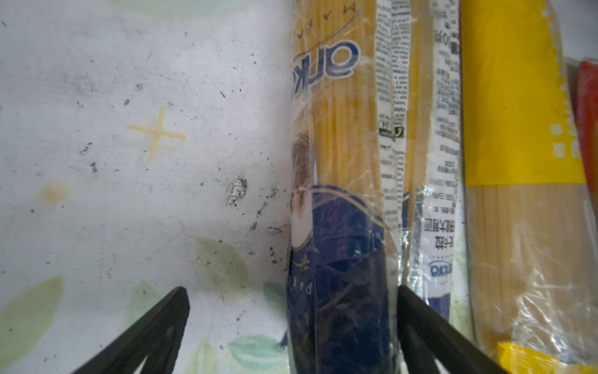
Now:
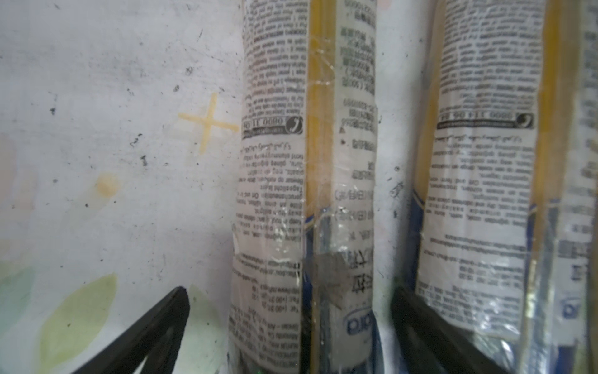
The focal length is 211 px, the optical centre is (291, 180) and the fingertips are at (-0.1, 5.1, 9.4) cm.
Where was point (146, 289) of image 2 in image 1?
[95, 287]
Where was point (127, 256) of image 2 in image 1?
[75, 257]
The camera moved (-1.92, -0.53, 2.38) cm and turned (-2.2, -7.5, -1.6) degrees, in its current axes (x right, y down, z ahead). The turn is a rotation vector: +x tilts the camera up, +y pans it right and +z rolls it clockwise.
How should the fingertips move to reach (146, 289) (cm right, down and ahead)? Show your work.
Same point in image 1: (95, 287)
Lens distortion: small
With the camera's turn undone = (95, 287) rotated by (2.2, 7.5, 1.6) degrees = (141, 262)
Disparity in y = 262 - 289 = -27 px
Pixels from centre = 262 - 180 = 82 px
Depth = (focal length * move down - pixels from centre * move ahead) / disparity = (211 * (-0.53) - 82 * 2.38) / (-27) = (-111.83 - 195.16) / (-27) = -306.99 / (-27) = 11.4 cm
Right of the camera ~ -7.9 cm
Down from the camera ~ 5.5 cm
Offset = (right, down, depth) - fingertips = (-7.9, 5.5, 11.4) - (-0.1, 5.1, 9.4) = (-7.8, 0.4, 2.0) cm
Would the fingertips close on that exact spot? no
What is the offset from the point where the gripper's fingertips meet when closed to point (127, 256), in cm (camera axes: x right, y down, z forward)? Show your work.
Same point in image 1: (75, 257)
Lens distortion: small
With the camera's turn undone = (75, 257) rotated by (2.2, 7.5, 1.6) degrees = (126, 235)
Disparity in y = 235 - 256 = -21 px
Pixels from centre = 235 - 180 = 55 px
Depth = (focal length * move down - pixels from centre * move ahead) / disparity = (211 * (-0.53) - 55 * 2.38) / (-21) = (-111.83 - 130.9) / (-21) = -242.73 / (-21) = 11.6 cm
Right of the camera ~ -9.1 cm
Down from the camera ~ 4.0 cm
Offset = (right, down, depth) - fingertips = (-9.1, 4.0, 11.6) - (-0.1, 5.1, 9.4) = (-9.0, -1.1, 2.2) cm
Would the fingertips close on that exact spot? no
